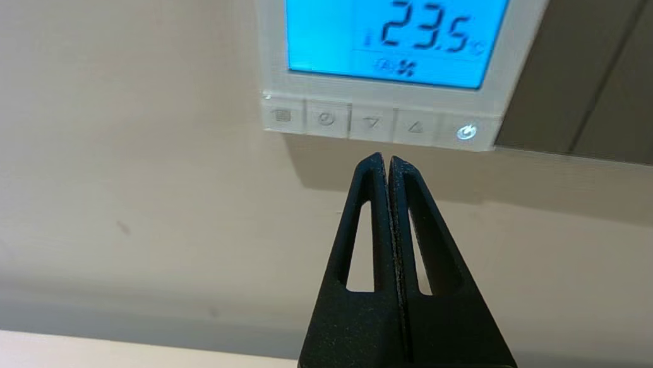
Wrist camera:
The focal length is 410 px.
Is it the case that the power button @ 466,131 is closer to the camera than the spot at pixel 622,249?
yes
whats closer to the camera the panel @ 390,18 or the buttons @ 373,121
the panel
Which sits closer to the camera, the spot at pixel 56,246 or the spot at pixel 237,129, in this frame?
the spot at pixel 237,129
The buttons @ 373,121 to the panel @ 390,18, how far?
3.6 cm
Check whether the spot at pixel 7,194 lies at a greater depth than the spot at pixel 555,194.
yes
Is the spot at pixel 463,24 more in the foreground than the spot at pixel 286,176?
yes
